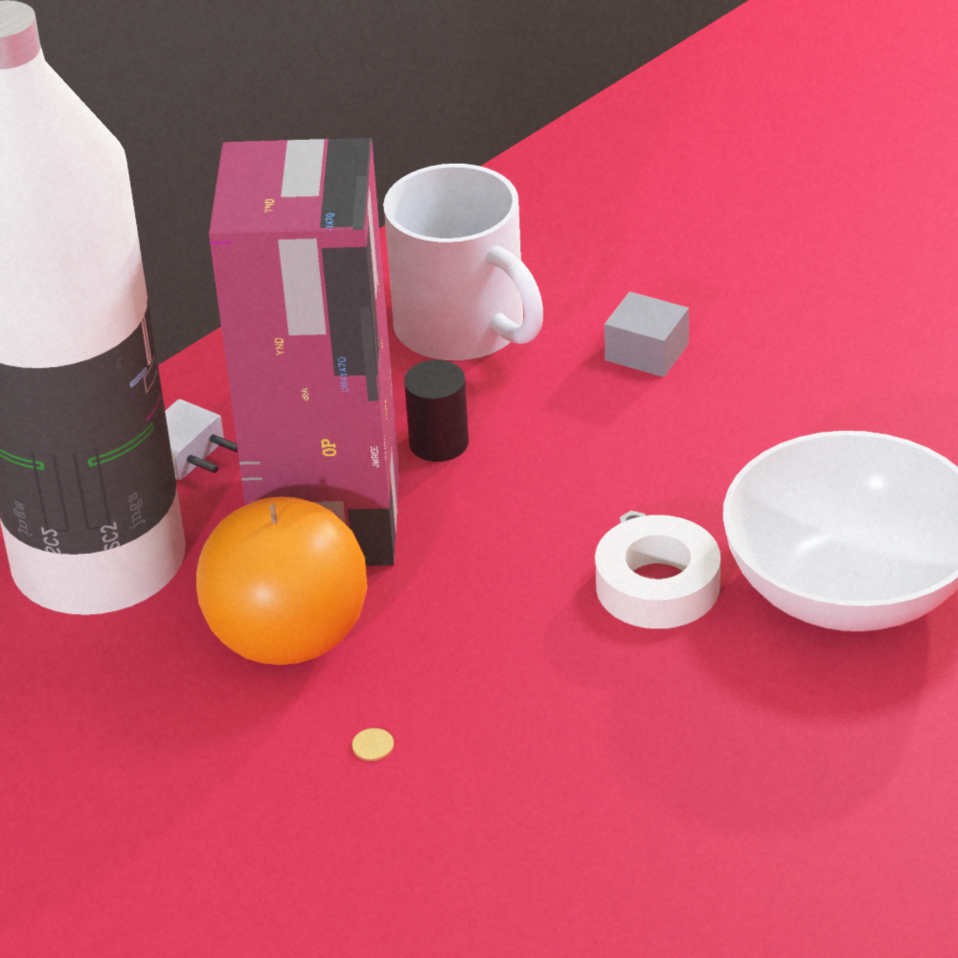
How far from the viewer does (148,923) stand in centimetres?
119.0

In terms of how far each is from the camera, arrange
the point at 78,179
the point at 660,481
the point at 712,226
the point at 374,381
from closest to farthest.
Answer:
the point at 78,179
the point at 374,381
the point at 660,481
the point at 712,226

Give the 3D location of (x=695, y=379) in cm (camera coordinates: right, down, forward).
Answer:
(11.5, -5.3, 145.7)

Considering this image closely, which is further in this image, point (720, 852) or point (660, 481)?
point (660, 481)

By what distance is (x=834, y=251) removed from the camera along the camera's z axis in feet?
5.044

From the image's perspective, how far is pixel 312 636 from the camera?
50.01 inches

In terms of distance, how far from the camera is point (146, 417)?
1288mm

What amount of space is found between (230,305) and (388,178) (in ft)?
2.732

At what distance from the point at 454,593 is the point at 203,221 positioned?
2.201 ft

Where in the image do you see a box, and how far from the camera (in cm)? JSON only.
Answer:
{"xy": [308, 330], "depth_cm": 125.9}

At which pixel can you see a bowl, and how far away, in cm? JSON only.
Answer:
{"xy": [847, 529], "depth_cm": 135.5}

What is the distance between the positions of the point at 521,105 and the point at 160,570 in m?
0.893

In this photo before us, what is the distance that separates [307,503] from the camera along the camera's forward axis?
4.236 feet

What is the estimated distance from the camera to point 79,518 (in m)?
1.298

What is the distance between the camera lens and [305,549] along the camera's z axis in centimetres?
126.4

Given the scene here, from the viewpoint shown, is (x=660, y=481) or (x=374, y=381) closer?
(x=374, y=381)

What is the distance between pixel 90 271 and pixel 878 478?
1.336 feet

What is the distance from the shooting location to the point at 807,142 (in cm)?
162.0

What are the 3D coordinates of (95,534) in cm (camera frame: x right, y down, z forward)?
(-18.4, 2.6, 130.6)
